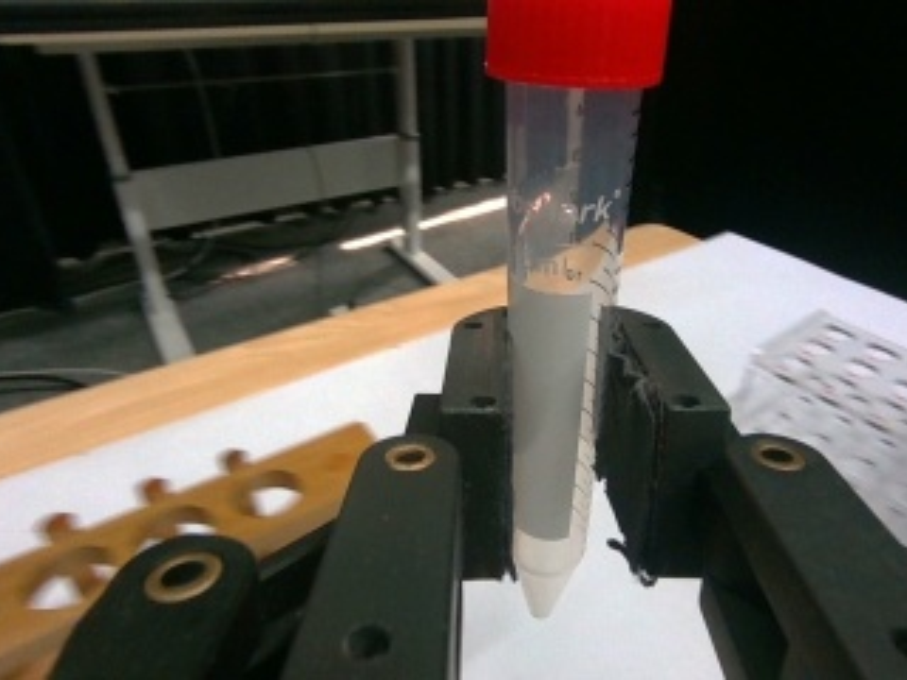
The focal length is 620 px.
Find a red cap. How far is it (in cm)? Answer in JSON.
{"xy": [562, 43], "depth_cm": 6.5}
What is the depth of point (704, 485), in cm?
7.6
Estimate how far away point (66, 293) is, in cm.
141.0
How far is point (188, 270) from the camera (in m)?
1.841
